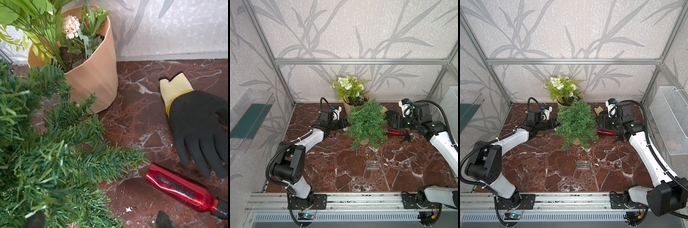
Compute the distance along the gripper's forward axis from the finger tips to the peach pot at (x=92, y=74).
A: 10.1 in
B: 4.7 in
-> A
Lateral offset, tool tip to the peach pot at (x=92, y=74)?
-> left by 0.5 in
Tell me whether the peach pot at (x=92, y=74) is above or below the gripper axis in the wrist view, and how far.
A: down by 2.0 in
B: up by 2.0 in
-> B
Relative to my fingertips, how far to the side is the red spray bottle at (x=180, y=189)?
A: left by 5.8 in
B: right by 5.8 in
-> B
